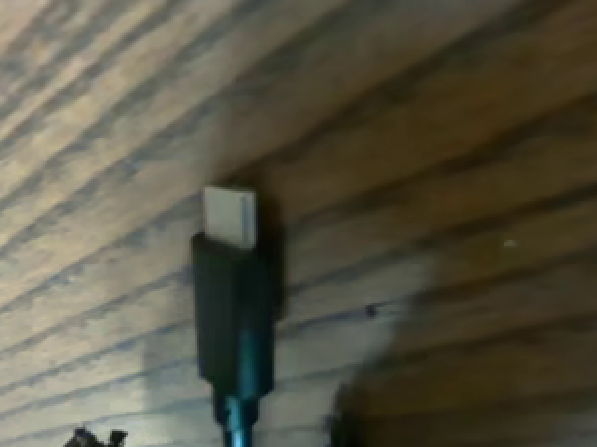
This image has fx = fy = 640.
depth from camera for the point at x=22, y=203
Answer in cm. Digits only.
10.2
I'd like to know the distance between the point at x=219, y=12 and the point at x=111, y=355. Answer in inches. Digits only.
2.6
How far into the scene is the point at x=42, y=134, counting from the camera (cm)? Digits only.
9.3
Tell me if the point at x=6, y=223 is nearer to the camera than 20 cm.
Yes
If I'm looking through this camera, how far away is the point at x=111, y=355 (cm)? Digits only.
11.1
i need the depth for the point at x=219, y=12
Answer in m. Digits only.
0.074
